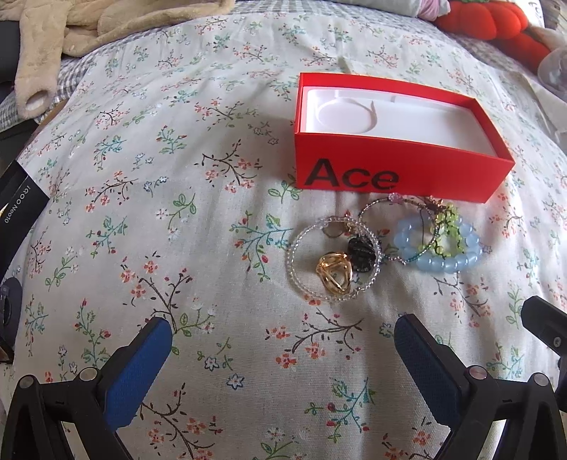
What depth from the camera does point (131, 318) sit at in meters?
0.152

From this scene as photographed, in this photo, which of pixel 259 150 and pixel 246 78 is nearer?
pixel 259 150

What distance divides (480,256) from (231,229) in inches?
7.85

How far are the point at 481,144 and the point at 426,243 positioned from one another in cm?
11.1

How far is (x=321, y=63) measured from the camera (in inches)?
13.51

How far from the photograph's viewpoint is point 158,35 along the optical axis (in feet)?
1.193

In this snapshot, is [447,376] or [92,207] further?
[92,207]

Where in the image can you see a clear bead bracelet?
(291, 262)

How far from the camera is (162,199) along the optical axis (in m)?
0.200

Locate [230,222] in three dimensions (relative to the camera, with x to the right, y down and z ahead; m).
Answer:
(-0.040, -0.012, 0.192)

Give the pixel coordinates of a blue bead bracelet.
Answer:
(447, 263)

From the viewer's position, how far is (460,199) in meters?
0.189

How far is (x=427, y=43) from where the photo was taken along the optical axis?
13.07 inches

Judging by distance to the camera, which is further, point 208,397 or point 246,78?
point 246,78

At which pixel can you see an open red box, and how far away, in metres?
[396,141], 0.150 metres

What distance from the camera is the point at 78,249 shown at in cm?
17.6

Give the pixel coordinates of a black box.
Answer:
[19, 197]

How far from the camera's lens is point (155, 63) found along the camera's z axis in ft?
1.252

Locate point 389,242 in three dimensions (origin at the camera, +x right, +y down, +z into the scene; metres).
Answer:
(0.076, 0.003, 0.178)

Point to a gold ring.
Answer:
(335, 278)

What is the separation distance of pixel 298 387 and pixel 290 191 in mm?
143

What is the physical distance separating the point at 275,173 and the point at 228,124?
82mm
